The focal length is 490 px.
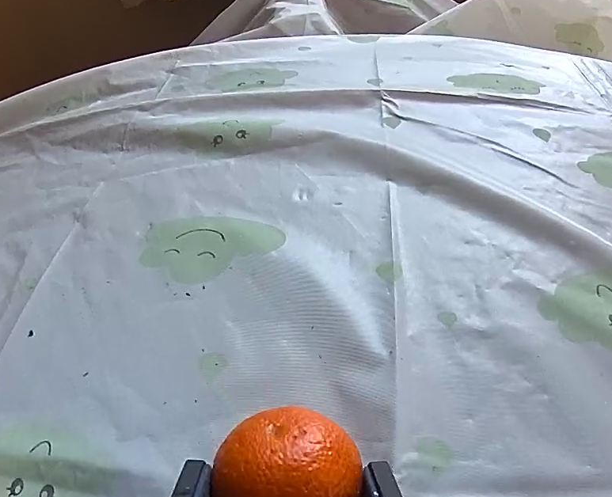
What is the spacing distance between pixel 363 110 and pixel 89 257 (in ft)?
0.61

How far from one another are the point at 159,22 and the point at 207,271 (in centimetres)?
115.1

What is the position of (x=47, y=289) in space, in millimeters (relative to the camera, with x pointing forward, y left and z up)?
(213, 125, -15)

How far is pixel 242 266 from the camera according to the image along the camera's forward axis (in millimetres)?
206

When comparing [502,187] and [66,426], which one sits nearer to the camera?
[66,426]

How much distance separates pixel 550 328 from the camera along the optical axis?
165mm

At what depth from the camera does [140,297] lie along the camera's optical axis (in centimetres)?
20.0

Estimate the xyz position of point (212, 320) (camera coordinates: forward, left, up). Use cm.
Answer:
(18.5, 3.6, -2.8)

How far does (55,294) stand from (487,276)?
0.634 ft

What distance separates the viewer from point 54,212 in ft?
0.87

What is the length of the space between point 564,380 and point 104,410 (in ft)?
0.54

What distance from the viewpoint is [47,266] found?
226mm

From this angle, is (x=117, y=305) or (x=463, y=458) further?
(x=117, y=305)

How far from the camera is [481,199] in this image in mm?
225

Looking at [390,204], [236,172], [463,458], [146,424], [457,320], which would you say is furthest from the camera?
[236,172]

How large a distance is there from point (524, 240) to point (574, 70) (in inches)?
9.80

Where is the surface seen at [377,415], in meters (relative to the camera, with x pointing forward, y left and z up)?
(0.145, -0.023, -0.052)

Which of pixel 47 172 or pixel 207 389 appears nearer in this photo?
pixel 207 389

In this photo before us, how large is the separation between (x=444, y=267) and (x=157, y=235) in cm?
13.4

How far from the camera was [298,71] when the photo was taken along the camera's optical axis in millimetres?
363

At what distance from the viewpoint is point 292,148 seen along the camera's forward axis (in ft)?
0.89

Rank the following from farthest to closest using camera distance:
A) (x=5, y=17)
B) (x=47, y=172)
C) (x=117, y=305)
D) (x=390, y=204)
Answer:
(x=5, y=17) → (x=47, y=172) → (x=390, y=204) → (x=117, y=305)

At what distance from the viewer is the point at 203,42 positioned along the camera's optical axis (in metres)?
0.70
